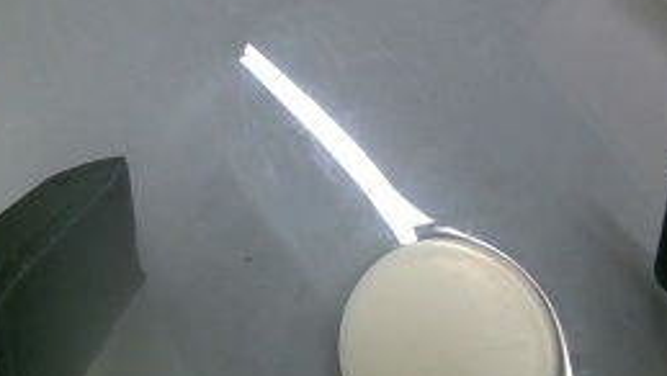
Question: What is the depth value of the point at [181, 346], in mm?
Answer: 101 millimeters

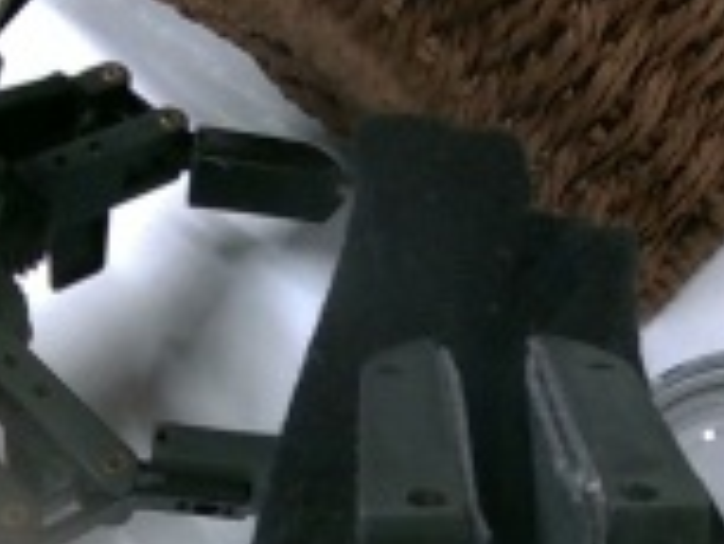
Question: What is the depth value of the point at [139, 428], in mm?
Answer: 294 millimeters

